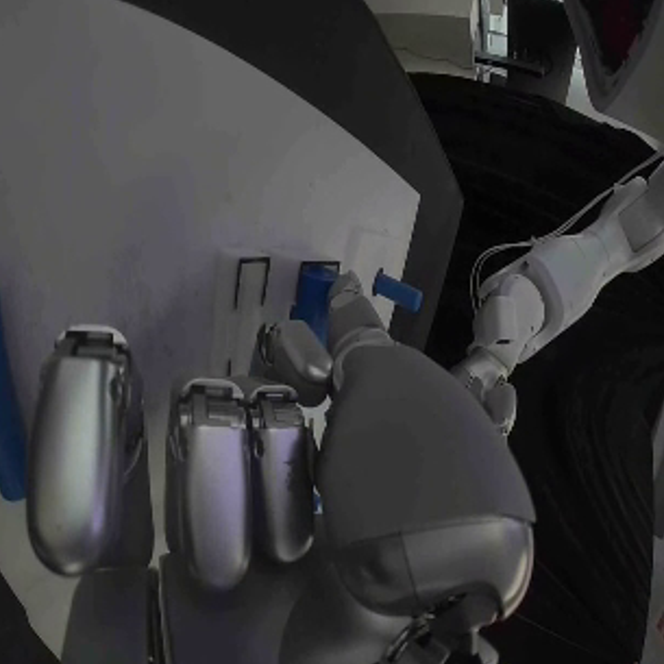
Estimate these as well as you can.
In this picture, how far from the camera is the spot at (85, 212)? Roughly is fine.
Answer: About 7 cm.
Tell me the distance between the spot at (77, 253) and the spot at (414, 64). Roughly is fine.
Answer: About 172 cm.
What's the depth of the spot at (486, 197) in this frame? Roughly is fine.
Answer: About 119 cm.
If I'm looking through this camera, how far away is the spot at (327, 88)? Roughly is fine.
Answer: About 15 cm.
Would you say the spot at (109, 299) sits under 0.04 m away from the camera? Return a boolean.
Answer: False
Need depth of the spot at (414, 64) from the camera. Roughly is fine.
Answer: About 128 cm.
